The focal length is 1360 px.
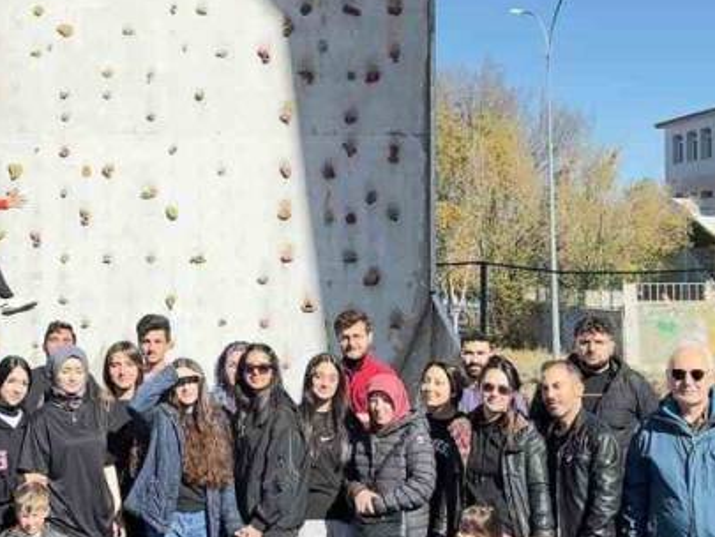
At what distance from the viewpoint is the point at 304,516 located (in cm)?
599

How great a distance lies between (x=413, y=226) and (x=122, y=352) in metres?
2.63

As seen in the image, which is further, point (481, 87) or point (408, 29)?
point (481, 87)

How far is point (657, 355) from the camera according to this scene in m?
25.0

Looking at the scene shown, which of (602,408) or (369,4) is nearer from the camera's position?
(602,408)

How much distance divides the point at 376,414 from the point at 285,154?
9.17ft

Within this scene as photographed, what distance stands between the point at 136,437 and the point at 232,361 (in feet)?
1.86

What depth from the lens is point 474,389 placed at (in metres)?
7.15

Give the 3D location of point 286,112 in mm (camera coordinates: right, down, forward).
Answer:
(-440, -962, 8378)

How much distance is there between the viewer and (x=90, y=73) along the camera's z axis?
8206mm

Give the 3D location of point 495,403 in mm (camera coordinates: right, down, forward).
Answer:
(555, 561, 5891)

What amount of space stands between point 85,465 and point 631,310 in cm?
2047

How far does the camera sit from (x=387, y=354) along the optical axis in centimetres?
840

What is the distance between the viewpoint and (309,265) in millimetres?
8408

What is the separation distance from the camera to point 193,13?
828 centimetres

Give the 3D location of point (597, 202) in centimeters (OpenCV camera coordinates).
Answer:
(709, -204, 4295)

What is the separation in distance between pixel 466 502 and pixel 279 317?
8.74ft

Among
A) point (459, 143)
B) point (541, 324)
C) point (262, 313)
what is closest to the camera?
point (262, 313)

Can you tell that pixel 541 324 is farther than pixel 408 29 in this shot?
Yes

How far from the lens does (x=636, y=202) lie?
46.5m

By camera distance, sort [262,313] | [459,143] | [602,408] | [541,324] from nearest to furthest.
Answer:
[602,408] → [262,313] → [541,324] → [459,143]

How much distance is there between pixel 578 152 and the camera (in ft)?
153

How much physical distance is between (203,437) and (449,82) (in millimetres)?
42927
